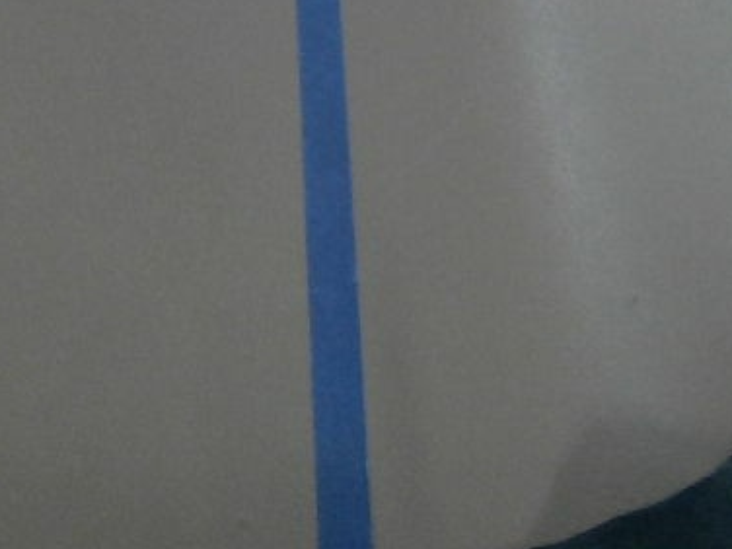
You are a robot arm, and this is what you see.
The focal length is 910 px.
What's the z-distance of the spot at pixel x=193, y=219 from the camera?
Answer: 185 millimetres.
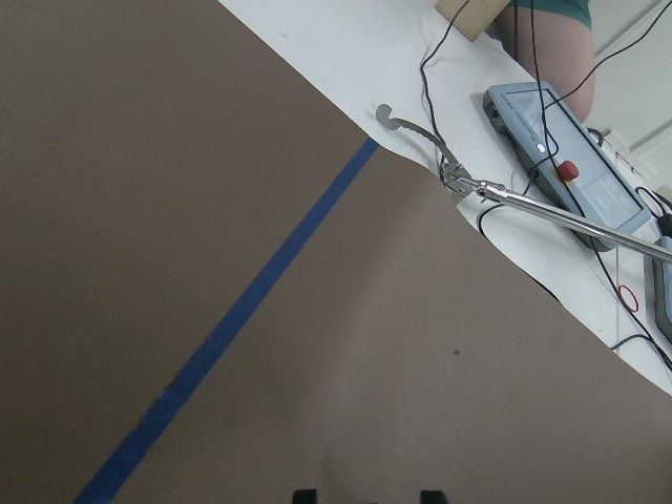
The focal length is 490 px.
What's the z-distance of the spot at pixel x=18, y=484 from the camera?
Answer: 163 millimetres.
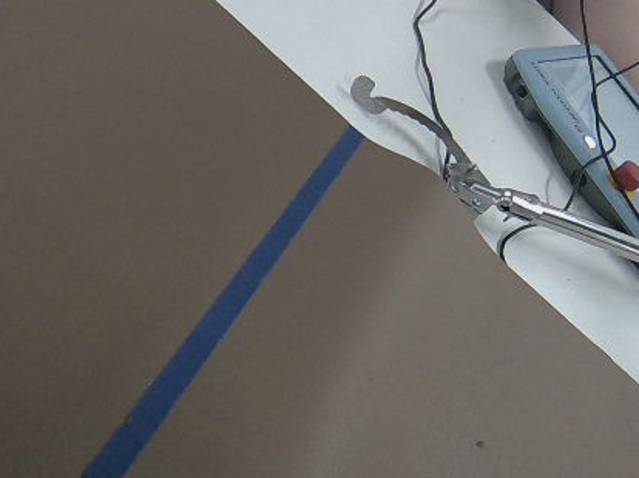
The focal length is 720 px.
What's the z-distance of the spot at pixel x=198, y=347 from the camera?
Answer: 248 millimetres.
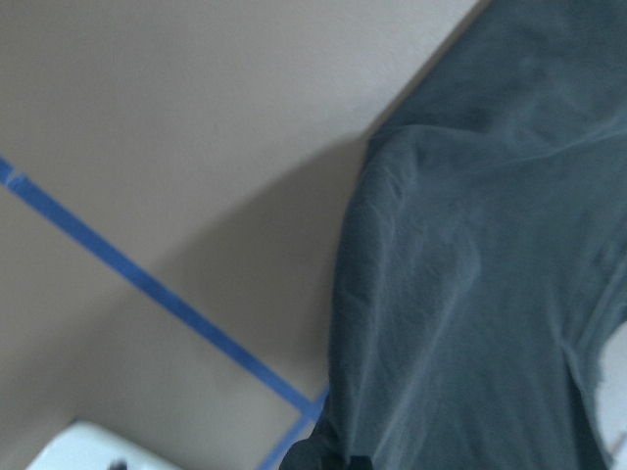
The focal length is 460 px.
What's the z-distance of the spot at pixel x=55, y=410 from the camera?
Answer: 238 millimetres.
